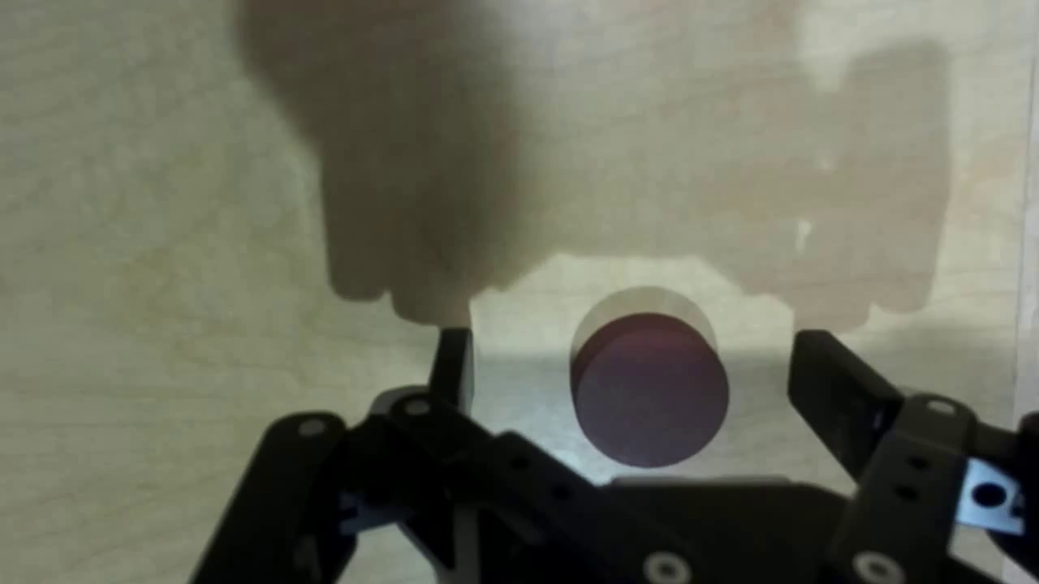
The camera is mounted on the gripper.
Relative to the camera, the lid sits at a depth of 147 mm.
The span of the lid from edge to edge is 38 mm.
